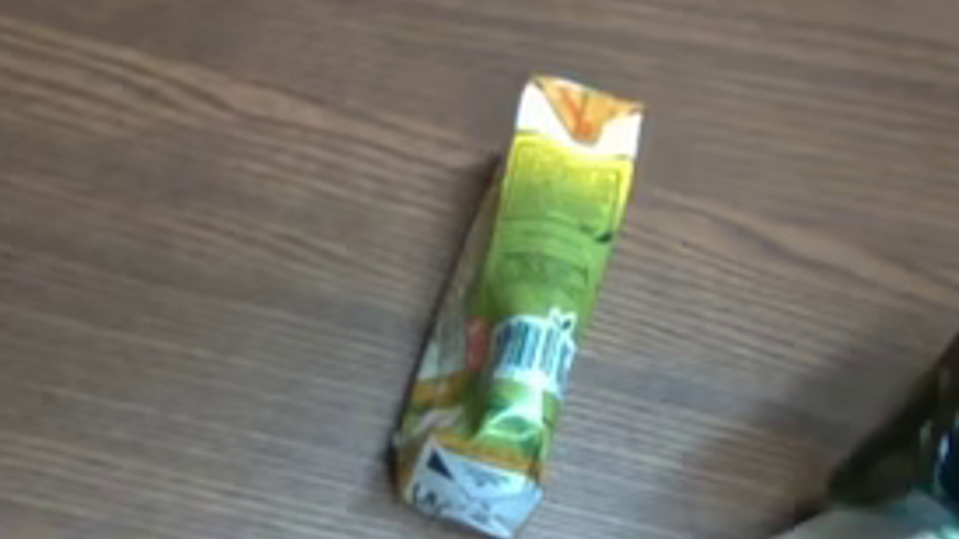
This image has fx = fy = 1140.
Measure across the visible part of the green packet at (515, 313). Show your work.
True size ≈ 13.9 cm
Opposite edges: (452, 520), (584, 88)
Size in pixels = √((584 − 452)² + (520 − 88)²) = 452 px
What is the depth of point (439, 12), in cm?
40.9
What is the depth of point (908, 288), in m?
0.428
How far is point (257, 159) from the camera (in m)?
0.373
